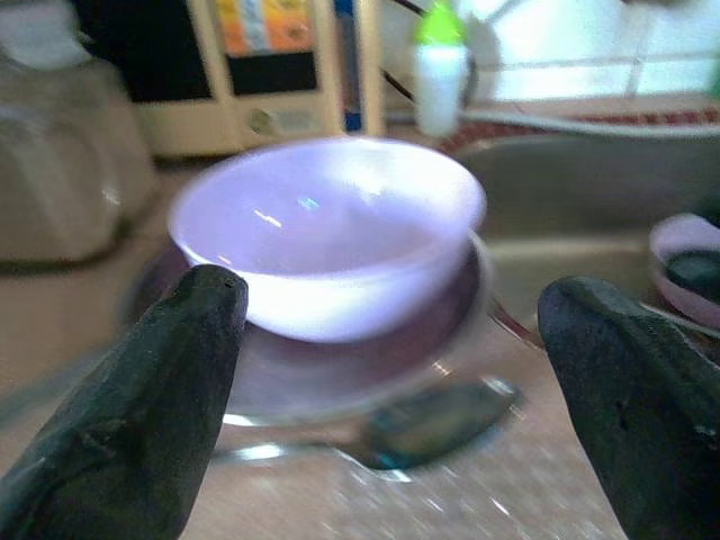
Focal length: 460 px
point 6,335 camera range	25.1cm
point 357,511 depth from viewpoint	16.3cm
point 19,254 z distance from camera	28.1cm
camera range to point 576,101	50.6cm
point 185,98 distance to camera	36.2cm
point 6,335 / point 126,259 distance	7.9cm
